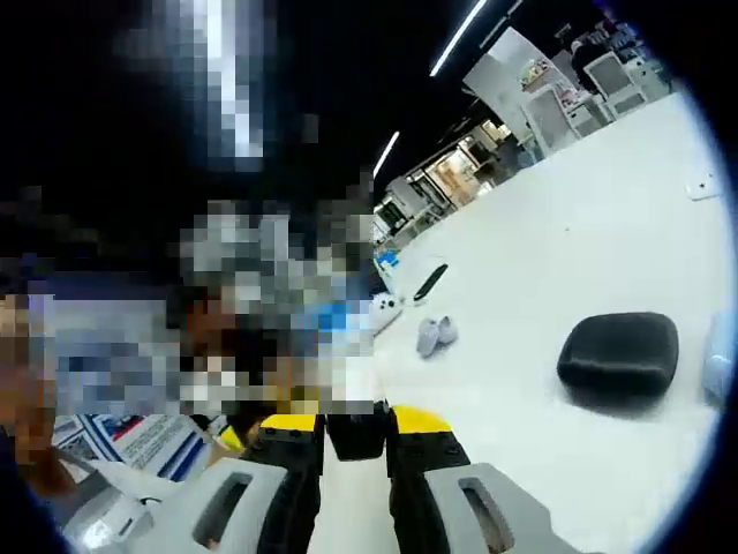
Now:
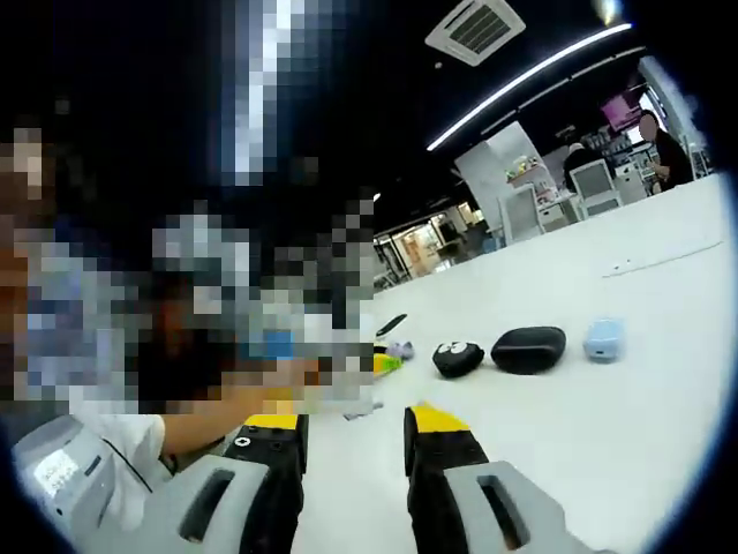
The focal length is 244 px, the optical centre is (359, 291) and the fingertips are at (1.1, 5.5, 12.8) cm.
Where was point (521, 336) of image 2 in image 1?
[611, 337]
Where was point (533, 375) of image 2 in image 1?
[625, 412]
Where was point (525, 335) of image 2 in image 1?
[616, 335]
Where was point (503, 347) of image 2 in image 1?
[580, 362]
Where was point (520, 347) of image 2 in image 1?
[609, 369]
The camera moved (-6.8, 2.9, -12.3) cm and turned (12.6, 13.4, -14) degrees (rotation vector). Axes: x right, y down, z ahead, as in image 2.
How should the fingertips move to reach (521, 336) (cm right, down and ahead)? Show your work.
In image 1: (611, 337)
Lens distortion: too large to triangulate
Estimated depth ≈ 22.4 cm
Right of the camera ≈ 18.0 cm
Down from the camera ≈ 4.9 cm
From the fingertips = (right, down, depth) − fingertips = (18.0, 4.9, 22.4) − (1.1, 5.5, 12.8) = (16.9, -0.6, 9.6) cm
Would closing now pinch that exact spot? no
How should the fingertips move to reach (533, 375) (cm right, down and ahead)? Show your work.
In image 1: (625, 412)
Lens distortion: too large to triangulate
Estimated depth ≈ 18.8 cm
Right of the camera ≈ 17.4 cm
Down from the camera ≈ 8.4 cm
From the fingertips = (right, down, depth) − fingertips = (17.4, 8.4, 18.8) − (1.1, 5.5, 12.8) = (16.3, 2.9, 6.0) cm
Would closing now pinch that exact spot? no
